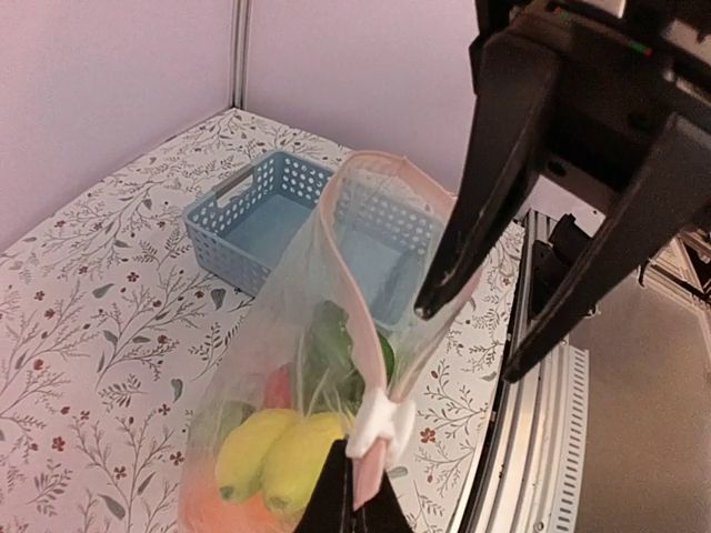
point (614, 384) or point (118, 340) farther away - point (614, 384)
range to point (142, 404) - 0.336 m
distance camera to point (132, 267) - 0.454 m
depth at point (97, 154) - 0.548 m
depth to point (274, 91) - 0.814 m
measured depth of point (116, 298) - 0.415 m
